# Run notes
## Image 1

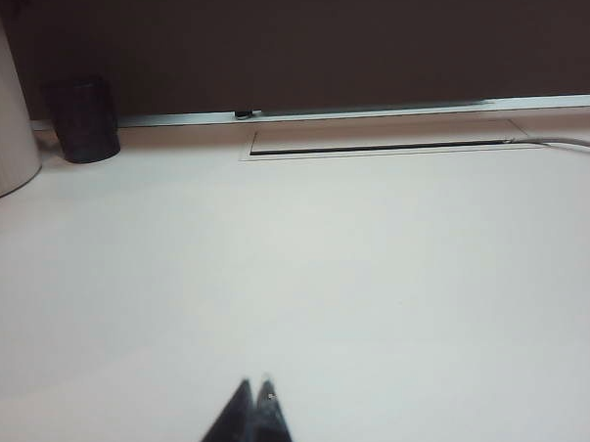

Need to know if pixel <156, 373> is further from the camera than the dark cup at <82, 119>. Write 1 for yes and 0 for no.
0
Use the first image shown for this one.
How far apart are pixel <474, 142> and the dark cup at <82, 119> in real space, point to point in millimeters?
483 millimetres
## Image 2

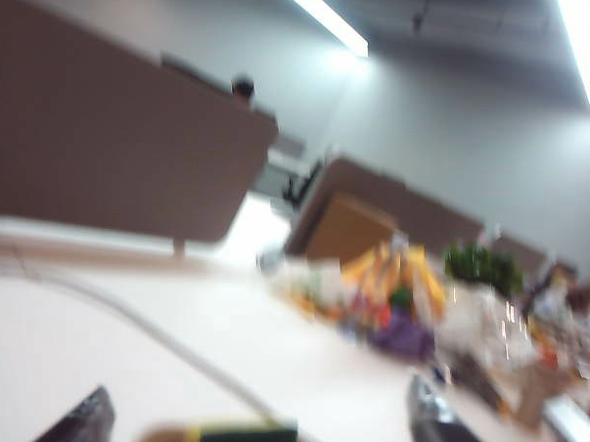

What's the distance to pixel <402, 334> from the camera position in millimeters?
852 millimetres
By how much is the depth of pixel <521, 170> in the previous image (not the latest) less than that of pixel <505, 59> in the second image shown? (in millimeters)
2594 millimetres
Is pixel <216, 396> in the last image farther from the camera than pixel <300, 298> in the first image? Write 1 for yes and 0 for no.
1
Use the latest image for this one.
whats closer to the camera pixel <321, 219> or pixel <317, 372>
Pixel <317, 372>
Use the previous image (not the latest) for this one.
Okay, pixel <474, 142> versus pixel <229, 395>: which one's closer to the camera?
Pixel <229, 395>
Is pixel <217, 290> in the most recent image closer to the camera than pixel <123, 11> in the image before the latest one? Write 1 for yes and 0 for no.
0
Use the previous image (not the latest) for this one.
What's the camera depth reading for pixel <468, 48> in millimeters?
583 millimetres
